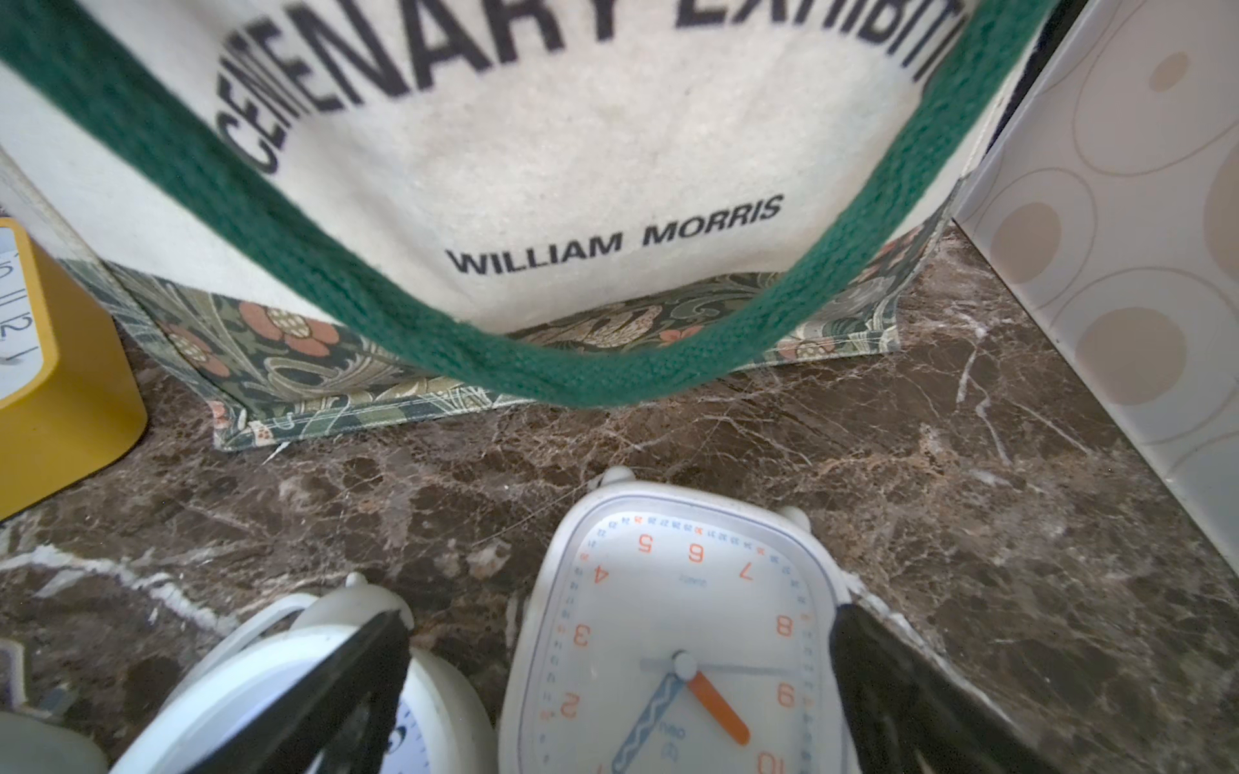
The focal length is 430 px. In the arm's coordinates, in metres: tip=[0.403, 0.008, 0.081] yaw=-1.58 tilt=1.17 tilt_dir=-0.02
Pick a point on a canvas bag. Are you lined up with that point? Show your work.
Canvas bag: at (536, 167)
Spot straight below the gripper: (616, 661)
Offset right in the image ≈ -0.021 m
Offset up in the image ≈ 0.078 m
Image right, in the arm's axes = (cos(yaw), sin(yaw)) = (cos(-1.58), sin(-1.58)) = (-0.009, -1.000)
Image up, in the arm's axes = (-sin(yaw), cos(yaw)) = (1.000, -0.009)
Move = offset right × image right + offset up × image up = -0.021 × (-0.009, -1.000) + 0.078 × (1.000, -0.009) = (0.078, 0.020) m
Target = tip + move = (0.403, 0.008) + (0.078, 0.020) = (0.481, 0.028) m
Distance to move = √(0.078² + 0.020²) = 0.081 m
Lined up (within 0.02 m)? 0.081 ≥ 0.02, so no
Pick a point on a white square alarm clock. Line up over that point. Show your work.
White square alarm clock: at (677, 622)
Spot straight below the gripper: (616, 661)
Offset right in the image ≈ 0.018 m
Offset up in the image ≈ 0.009 m
Image right, in the arm's axes = (cos(yaw), sin(yaw)) = (cos(-1.58), sin(-1.58)) = (-0.009, -1.000)
Image up, in the arm's axes = (-sin(yaw), cos(yaw)) = (1.000, -0.009)
Move = offset right × image right + offset up × image up = 0.018 × (-0.009, -1.000) + 0.009 × (1.000, -0.009) = (0.009, -0.018) m
Target = tip + move = (0.403, 0.008) + (0.009, -0.018) = (0.412, -0.010) m
Distance to move = √(0.009² + (-0.018)²) = 0.02012 m
Already lined up (within 0.02 m)? 0.02012 ≥ 0.02, so no
